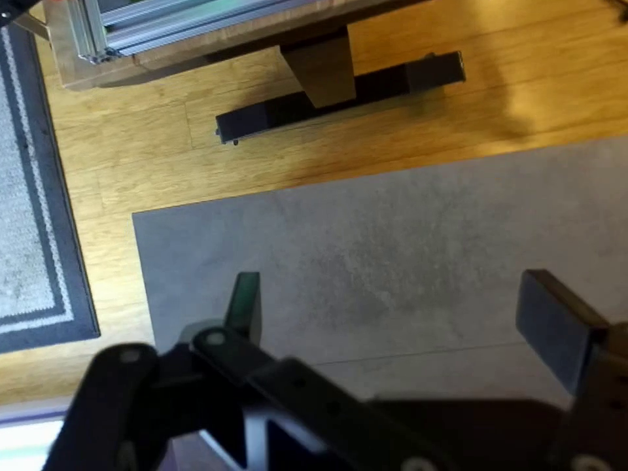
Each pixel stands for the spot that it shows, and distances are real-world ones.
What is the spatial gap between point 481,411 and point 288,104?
3.913 ft

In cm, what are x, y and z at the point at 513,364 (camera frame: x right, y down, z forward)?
(23.2, 15.1, 56.8)

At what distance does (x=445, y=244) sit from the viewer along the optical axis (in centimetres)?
56.9

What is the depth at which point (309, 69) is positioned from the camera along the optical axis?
82.1 centimetres

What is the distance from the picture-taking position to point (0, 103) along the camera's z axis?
1.47 metres

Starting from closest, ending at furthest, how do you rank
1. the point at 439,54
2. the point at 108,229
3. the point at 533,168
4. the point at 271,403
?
the point at 271,403 → the point at 533,168 → the point at 439,54 → the point at 108,229

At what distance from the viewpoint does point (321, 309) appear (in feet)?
1.93

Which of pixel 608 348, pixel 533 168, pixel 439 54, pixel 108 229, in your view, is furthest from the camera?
pixel 108 229

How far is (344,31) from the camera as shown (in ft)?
2.25

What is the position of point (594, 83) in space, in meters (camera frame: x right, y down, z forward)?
(0.726, -0.394, 1.269)

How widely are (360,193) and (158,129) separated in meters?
1.02

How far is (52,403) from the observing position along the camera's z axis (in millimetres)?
1492

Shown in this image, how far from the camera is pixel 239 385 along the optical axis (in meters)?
0.10

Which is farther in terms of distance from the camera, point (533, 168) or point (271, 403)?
point (533, 168)

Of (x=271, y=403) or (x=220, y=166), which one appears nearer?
(x=271, y=403)

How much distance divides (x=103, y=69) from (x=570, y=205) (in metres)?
0.57

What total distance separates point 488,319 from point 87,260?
129.1cm

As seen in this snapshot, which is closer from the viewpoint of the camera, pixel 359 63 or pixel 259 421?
pixel 259 421

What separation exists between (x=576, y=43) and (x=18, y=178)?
1654 millimetres

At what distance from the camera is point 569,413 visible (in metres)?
0.08

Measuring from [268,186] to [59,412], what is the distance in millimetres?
917

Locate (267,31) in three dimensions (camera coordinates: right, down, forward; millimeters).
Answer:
(-55, -242, 569)

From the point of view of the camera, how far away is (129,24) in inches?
21.11
